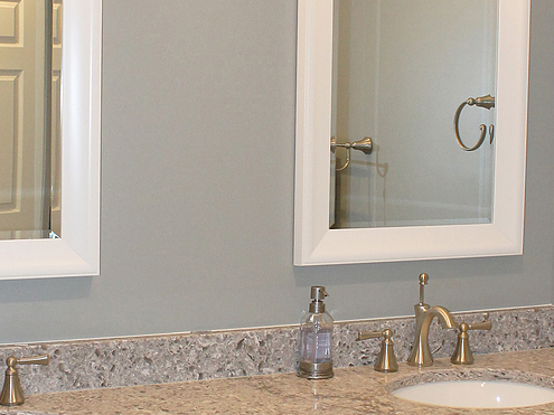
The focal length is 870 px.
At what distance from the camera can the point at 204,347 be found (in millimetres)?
1785

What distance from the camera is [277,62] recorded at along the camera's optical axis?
6.12ft

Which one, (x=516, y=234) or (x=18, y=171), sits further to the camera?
(x=516, y=234)

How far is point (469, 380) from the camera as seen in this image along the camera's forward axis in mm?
1923

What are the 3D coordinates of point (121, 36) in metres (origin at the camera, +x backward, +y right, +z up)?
(-1.73, -0.31, 0.34)

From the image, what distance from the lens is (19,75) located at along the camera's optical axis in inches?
64.4

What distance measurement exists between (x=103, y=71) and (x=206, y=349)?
0.60m

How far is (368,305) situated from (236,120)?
1.71 ft

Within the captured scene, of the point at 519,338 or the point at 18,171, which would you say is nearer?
the point at 18,171

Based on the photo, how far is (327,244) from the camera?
1901 mm

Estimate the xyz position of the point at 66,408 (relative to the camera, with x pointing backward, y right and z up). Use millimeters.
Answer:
(-1554, -383, -366)

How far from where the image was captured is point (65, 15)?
1.66 metres

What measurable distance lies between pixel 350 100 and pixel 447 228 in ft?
1.25

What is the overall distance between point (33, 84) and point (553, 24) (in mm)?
1242

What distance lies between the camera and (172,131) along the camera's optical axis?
69.8 inches

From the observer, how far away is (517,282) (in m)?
2.15

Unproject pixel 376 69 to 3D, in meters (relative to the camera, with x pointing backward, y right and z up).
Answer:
(-1.95, 0.22, 0.30)

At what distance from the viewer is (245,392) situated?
1.70 m

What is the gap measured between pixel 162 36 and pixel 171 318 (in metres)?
0.57

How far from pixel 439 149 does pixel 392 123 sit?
0.14 m
